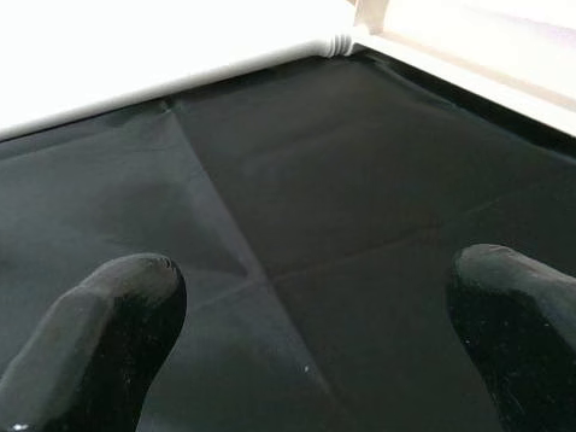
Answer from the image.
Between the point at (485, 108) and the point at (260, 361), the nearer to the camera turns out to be the point at (260, 361).
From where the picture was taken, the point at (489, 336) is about 0.085m away.
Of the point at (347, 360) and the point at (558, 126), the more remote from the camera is the point at (558, 126).
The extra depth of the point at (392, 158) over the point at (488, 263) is 0.268m.
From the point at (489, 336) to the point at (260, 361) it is 0.139m.
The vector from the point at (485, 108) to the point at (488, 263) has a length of 0.339m.
